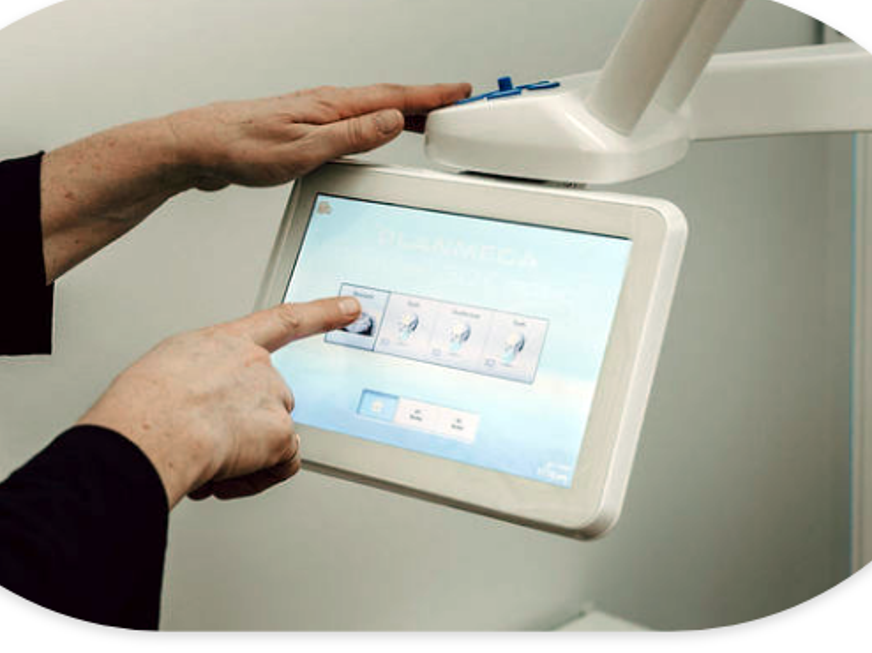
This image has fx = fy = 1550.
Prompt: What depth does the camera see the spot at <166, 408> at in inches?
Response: roughly 34.9 inches

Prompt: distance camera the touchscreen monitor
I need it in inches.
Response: roughly 38.0 inches

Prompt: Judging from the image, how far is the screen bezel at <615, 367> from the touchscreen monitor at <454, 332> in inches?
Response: roughly 4.3 inches

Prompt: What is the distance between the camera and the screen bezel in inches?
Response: roughly 36.0 inches

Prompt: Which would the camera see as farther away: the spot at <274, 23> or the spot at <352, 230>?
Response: the spot at <274, 23>

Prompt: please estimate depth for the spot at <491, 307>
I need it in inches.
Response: roughly 37.8 inches

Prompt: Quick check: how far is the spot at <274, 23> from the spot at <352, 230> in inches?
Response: roughly 11.8 inches

